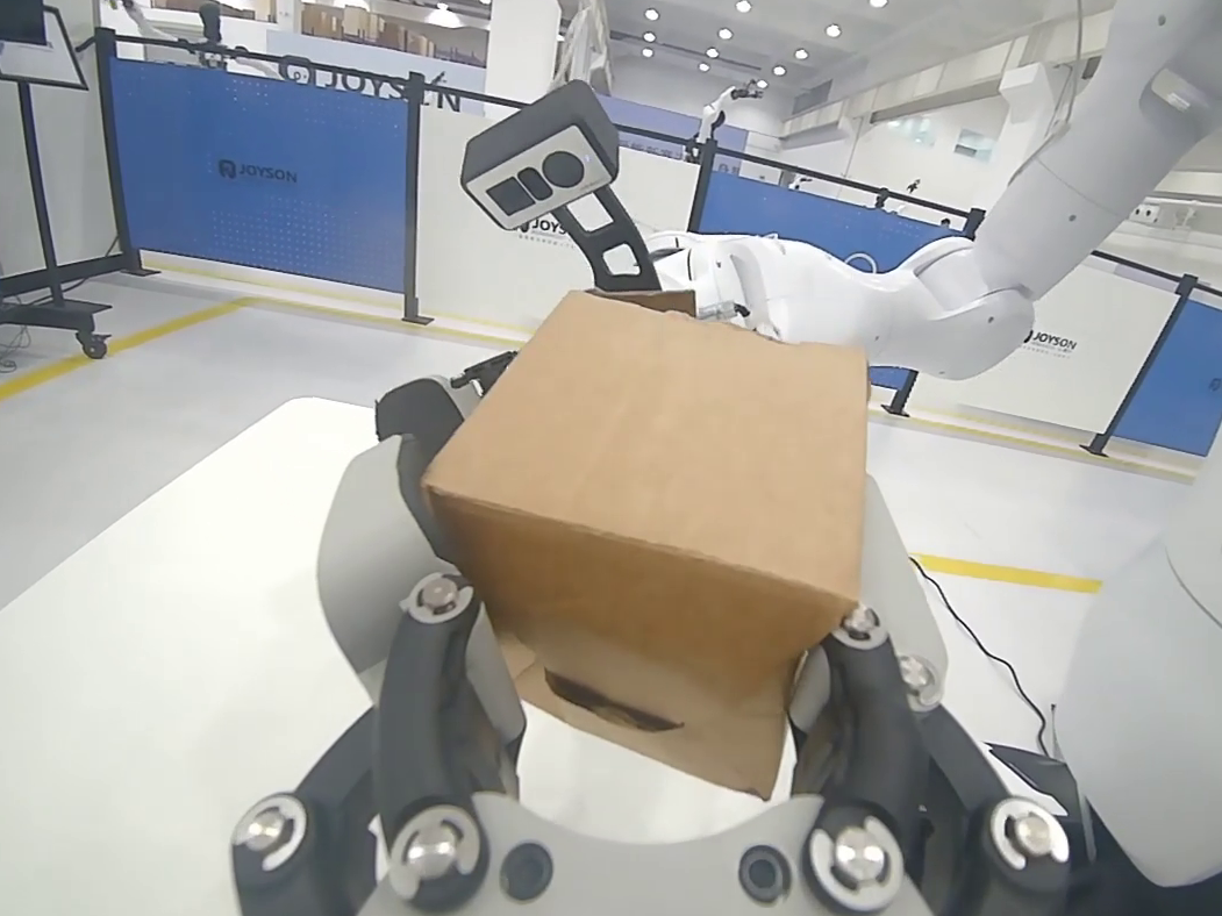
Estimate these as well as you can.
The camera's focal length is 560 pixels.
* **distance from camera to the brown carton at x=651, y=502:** 9.2 cm
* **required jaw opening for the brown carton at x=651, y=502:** 7.4 cm
